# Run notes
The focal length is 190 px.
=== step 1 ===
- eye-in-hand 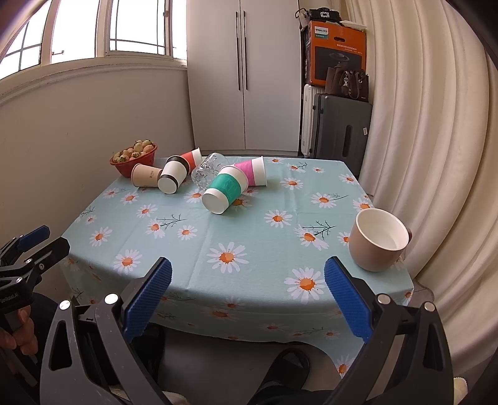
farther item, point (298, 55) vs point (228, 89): Point (228, 89)
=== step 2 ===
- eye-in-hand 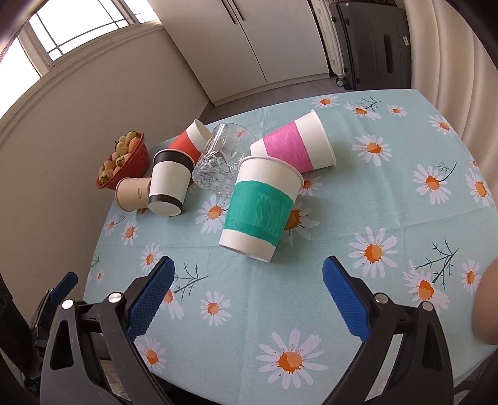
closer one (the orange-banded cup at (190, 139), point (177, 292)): Point (177, 292)
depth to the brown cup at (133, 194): 298 mm
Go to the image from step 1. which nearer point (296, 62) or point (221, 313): Point (221, 313)
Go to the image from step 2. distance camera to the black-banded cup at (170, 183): 267 mm
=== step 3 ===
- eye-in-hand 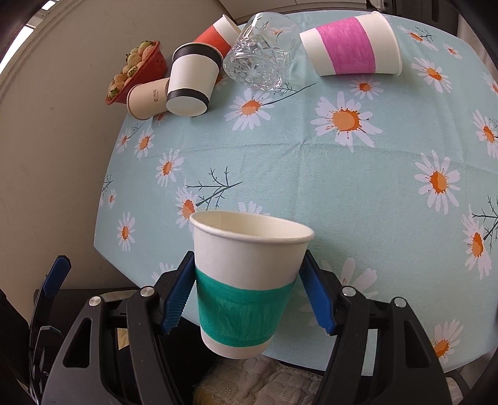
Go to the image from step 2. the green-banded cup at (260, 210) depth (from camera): 168 mm
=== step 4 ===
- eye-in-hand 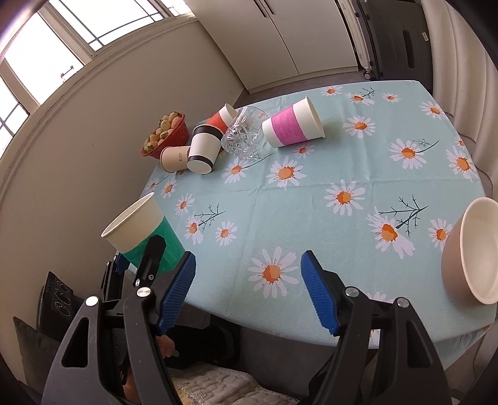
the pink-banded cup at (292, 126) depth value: 271 mm
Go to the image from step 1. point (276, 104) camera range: 1471 mm
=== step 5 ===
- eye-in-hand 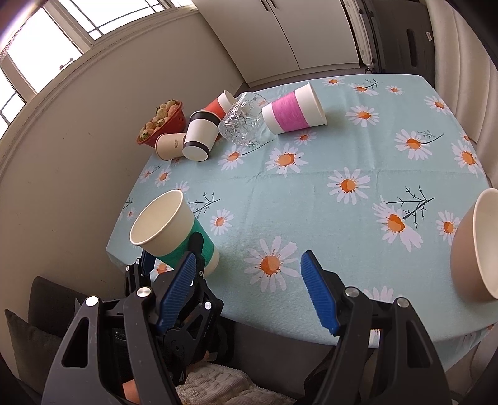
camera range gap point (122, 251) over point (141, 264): 174 mm
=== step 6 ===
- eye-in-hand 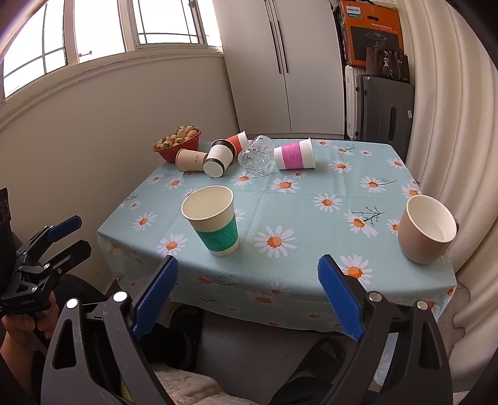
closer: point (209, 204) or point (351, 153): Point (209, 204)
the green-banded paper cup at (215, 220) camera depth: 236 mm
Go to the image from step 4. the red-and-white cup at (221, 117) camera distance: 387 mm
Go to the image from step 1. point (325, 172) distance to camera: 540 mm
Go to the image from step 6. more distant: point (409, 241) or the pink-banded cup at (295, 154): The pink-banded cup at (295, 154)
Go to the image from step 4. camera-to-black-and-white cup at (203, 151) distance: 366 mm
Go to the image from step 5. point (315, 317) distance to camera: 157 mm
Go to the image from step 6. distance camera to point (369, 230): 270 mm
